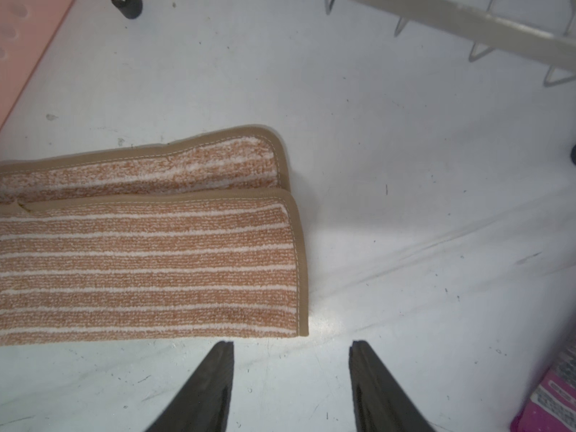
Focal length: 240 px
the square dishcloth @ (143, 269) distance (gripper tips):
14 cm.
